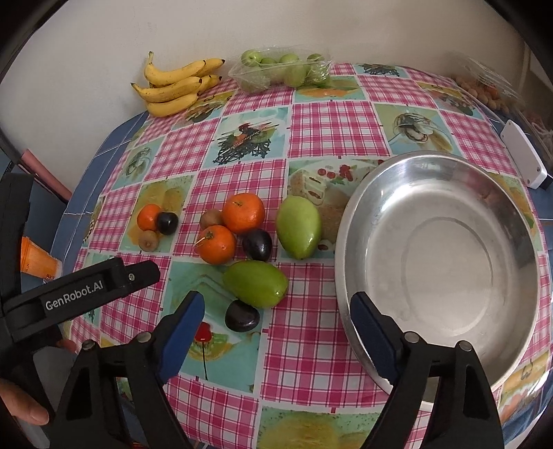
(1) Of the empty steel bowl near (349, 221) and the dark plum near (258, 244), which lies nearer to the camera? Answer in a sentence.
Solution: The empty steel bowl is closer to the camera.
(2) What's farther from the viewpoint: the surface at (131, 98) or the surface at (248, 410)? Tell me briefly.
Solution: Probably the surface at (131, 98).
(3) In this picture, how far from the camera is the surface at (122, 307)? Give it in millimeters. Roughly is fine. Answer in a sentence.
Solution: Its depth is about 207 mm.
